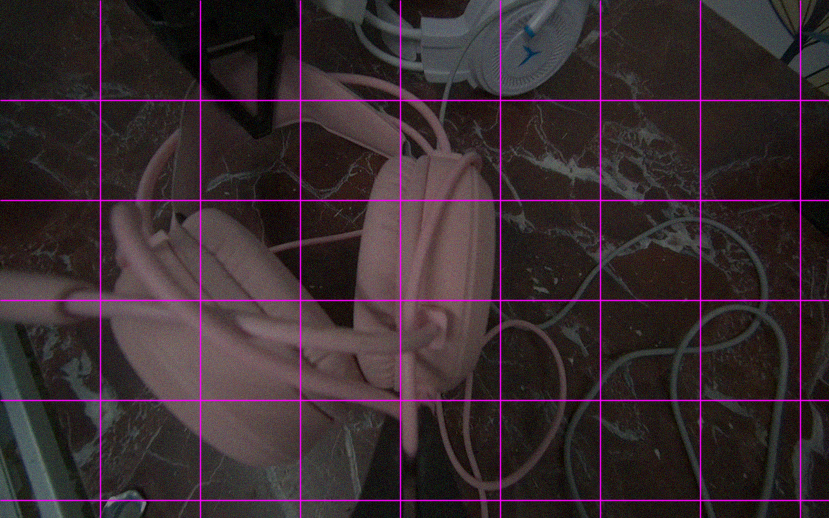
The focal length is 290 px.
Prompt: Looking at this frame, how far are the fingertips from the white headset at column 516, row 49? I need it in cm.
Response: 25.3 cm

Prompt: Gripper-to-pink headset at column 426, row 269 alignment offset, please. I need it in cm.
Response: 0.8 cm right, 3.8 cm up

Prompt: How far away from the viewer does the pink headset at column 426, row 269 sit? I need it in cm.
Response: 10.0 cm

